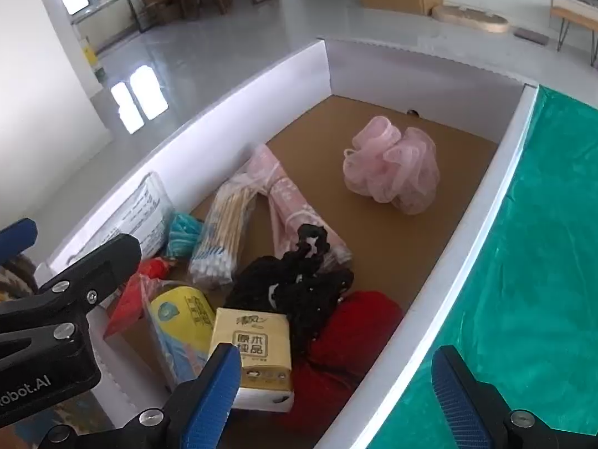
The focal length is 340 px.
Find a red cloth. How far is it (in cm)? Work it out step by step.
Pixel: (363, 322)
Endpoints: (288, 429), (381, 293)
Apparent size = √((381 − 288)² + (429 − 293)²) = 165 px
Physical size ≈ 12.6 cm
Distance from the camera = focal length × physical size ÷ apparent size = 340 × 12.6 ÷ 165 = 26.0 cm
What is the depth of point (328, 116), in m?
0.465
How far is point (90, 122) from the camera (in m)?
1.661
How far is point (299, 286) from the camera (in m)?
0.254
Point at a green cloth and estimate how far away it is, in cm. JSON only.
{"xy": [585, 269], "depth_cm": 28.1}
